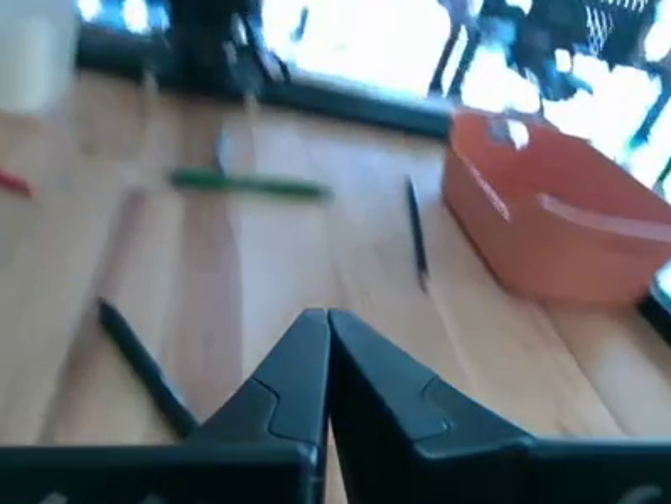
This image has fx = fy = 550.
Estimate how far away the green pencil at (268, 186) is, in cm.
46.1
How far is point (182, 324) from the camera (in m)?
0.300
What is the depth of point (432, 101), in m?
0.727
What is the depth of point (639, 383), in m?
0.353
